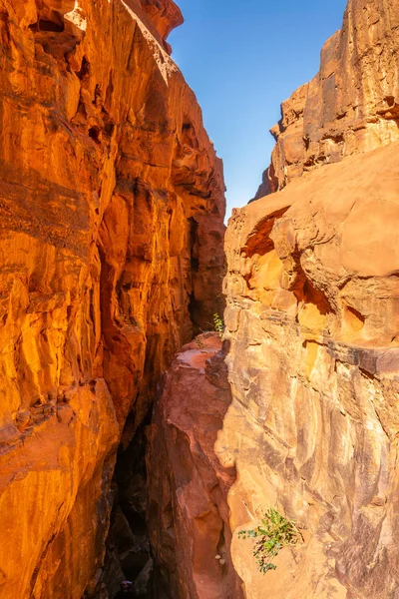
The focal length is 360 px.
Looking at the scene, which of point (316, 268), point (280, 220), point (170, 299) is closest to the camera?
point (316, 268)

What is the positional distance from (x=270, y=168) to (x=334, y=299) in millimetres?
11338

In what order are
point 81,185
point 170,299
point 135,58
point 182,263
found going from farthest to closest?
point 182,263 > point 170,299 > point 135,58 > point 81,185

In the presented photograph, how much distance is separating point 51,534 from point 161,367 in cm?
935

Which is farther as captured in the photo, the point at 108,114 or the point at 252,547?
the point at 108,114

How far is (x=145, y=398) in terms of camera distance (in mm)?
15031

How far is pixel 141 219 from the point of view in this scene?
1312cm

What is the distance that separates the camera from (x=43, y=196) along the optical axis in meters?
6.94

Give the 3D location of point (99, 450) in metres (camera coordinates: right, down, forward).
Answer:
(-2.40, 3.62, 8.63)

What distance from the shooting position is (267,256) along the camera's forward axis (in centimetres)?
832

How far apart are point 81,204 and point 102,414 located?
16.7 ft

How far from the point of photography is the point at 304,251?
5.76 meters

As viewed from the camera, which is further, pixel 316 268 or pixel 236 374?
pixel 236 374

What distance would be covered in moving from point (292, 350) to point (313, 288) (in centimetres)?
125

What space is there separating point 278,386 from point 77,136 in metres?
6.84

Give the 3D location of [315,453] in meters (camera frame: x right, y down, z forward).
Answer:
(1.82, 2.41, 5.62)

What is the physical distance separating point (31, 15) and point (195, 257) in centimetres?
1729

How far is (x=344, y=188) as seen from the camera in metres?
5.26

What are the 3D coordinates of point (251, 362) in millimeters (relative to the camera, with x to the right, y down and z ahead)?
(1195, 1445, 8211)

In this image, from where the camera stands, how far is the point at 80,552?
27.4ft

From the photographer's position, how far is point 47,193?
7.02 m

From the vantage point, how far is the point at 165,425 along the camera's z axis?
10547mm

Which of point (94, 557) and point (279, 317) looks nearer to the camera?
point (279, 317)
